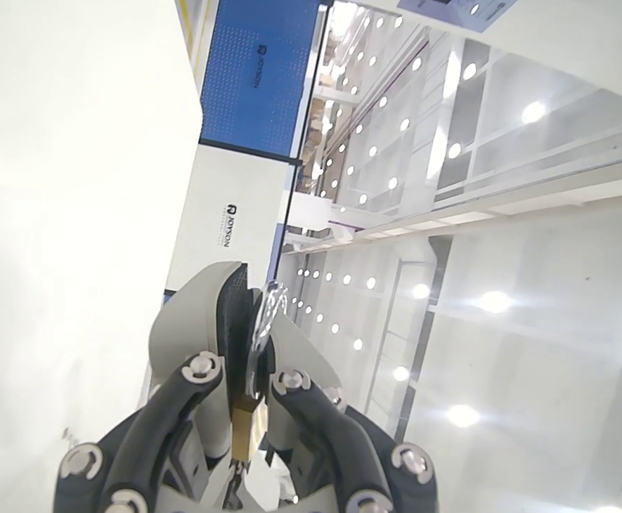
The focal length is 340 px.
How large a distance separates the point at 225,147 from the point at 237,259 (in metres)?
1.015

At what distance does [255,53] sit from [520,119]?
5.369 meters

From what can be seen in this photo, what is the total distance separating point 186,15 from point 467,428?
25.771 ft

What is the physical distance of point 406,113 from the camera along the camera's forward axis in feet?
28.726

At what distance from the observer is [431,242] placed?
8336mm

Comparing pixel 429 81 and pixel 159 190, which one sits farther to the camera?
pixel 429 81

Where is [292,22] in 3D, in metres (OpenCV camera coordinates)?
(-0.167, -2.064, 3.154)

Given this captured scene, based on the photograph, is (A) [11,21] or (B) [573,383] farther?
(B) [573,383]

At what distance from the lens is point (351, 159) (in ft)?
32.508

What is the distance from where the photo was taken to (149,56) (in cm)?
30.4

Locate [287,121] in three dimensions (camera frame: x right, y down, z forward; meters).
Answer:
(-0.221, -1.200, 3.157)

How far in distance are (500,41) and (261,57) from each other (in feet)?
7.109

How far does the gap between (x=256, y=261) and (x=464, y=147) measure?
6.139 m

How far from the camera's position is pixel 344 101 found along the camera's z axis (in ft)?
31.449

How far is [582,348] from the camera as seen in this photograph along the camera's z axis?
5.743 m

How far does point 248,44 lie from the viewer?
10.066ft

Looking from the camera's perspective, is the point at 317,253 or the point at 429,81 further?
the point at 317,253

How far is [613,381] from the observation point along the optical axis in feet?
17.429

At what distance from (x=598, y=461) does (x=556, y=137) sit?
5.208m

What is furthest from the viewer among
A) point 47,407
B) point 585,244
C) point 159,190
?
point 585,244

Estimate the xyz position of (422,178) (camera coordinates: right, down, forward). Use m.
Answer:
(2.420, -1.707, 8.127)

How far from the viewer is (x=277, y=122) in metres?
3.141

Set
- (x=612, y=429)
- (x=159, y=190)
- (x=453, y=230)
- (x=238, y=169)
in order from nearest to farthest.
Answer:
(x=159, y=190) → (x=238, y=169) → (x=612, y=429) → (x=453, y=230)
